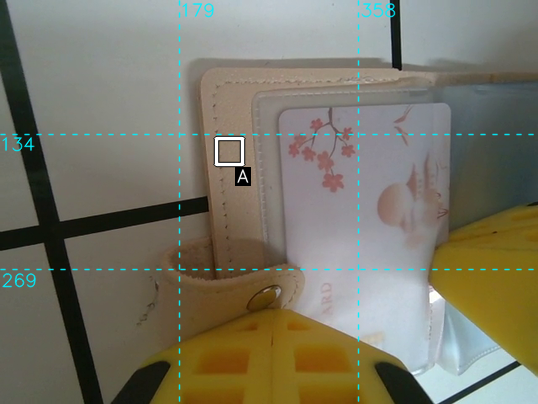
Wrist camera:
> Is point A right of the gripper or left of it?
left
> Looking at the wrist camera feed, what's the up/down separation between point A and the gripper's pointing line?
4.7 centimetres up
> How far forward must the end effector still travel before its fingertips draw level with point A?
1.0 centimetres
